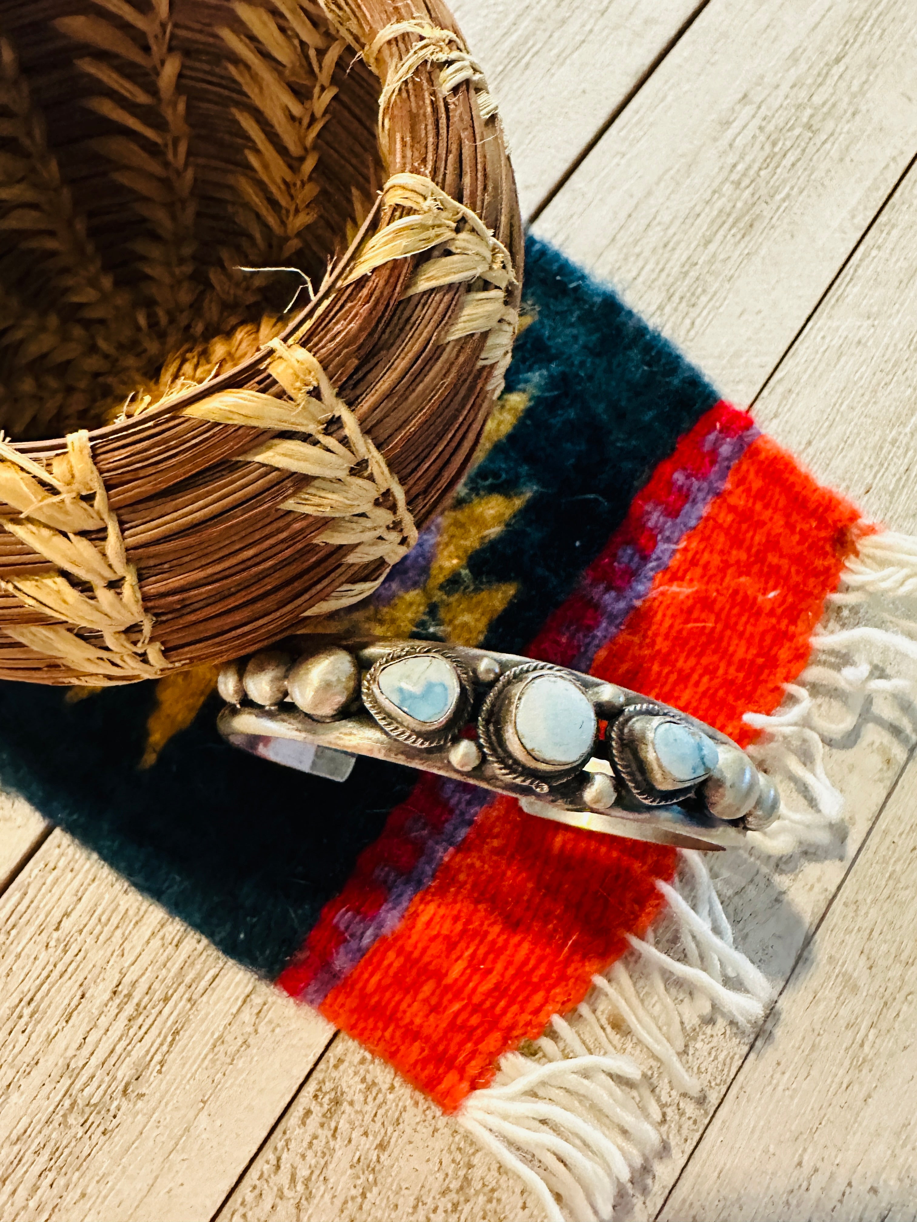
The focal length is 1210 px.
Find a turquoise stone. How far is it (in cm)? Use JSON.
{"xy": [555, 720], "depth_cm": 13.3}
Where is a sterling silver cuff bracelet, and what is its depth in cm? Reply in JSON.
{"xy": [502, 736], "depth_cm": 13.4}
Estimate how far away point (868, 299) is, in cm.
20.4
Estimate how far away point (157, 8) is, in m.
0.152
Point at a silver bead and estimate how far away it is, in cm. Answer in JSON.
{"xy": [731, 785], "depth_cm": 14.1}
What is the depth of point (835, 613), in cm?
18.8
